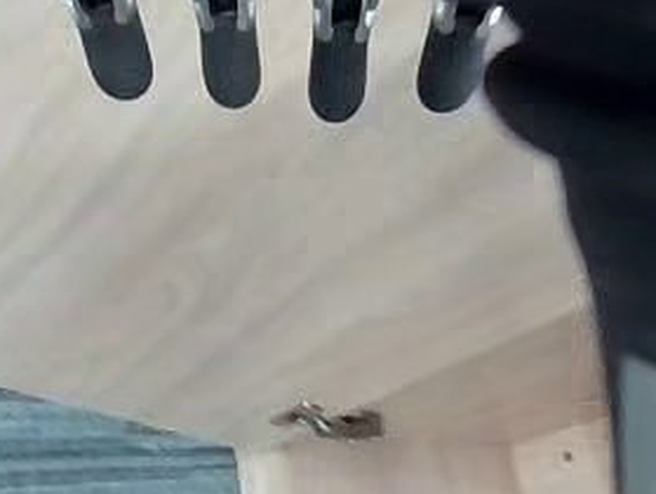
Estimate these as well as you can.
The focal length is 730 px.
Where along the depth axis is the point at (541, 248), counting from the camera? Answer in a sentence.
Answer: I'd say 32.9 centimeters.
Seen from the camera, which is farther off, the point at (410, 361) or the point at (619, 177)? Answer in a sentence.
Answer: The point at (410, 361) is more distant.
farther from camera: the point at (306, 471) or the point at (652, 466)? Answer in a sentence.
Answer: The point at (306, 471) is the more distant one.
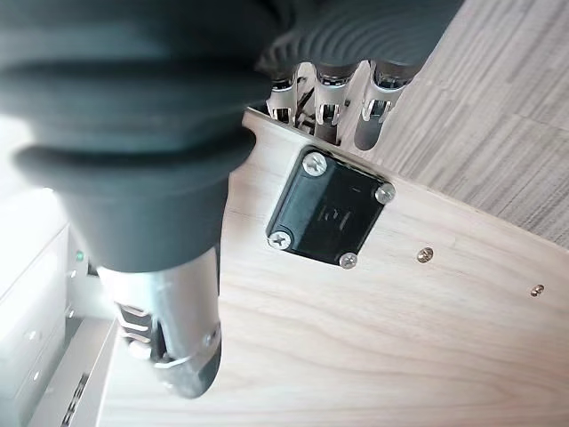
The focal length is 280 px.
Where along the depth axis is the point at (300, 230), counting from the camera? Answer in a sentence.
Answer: I'd say 11.9 centimeters.
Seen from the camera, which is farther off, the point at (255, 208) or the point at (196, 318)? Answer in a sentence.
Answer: The point at (255, 208) is more distant.
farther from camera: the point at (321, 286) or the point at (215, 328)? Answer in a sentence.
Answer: The point at (321, 286) is the more distant one.
